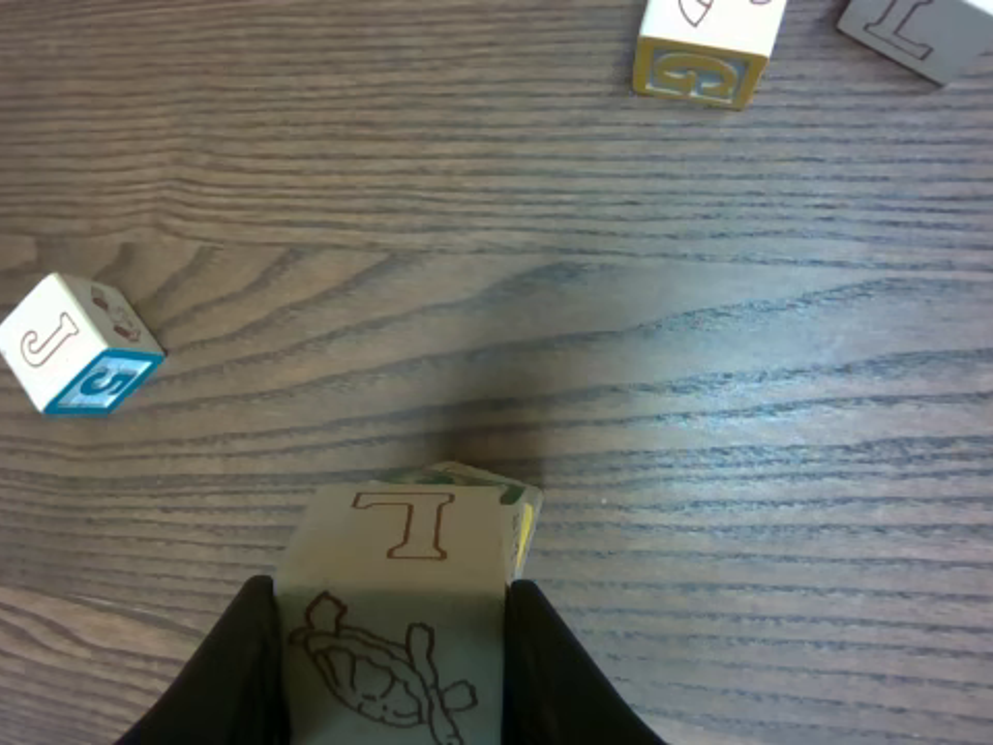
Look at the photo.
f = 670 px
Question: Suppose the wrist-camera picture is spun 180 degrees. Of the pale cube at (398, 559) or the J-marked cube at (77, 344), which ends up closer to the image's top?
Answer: the pale cube

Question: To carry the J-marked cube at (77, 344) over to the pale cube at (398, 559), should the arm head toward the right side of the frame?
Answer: yes

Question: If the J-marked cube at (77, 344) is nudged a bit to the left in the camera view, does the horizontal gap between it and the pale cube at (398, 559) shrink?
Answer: no

